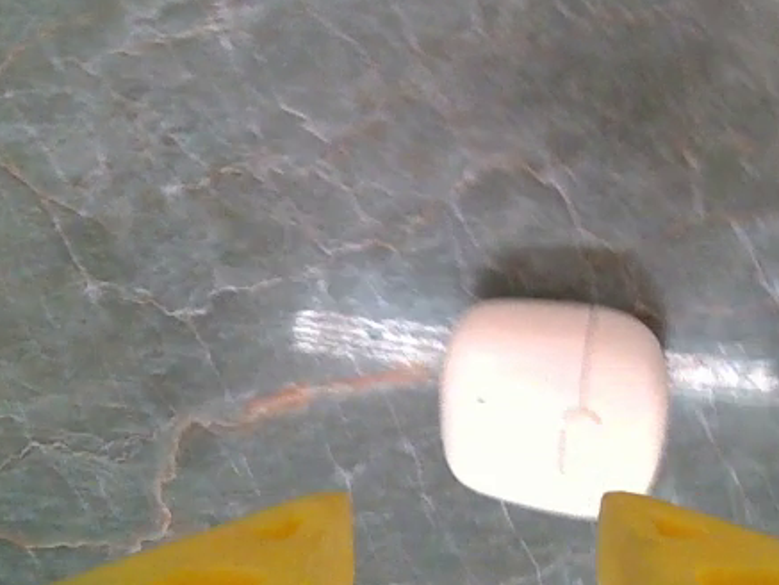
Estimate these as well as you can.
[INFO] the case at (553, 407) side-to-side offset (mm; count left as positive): -14
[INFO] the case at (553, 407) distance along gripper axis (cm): 3.6
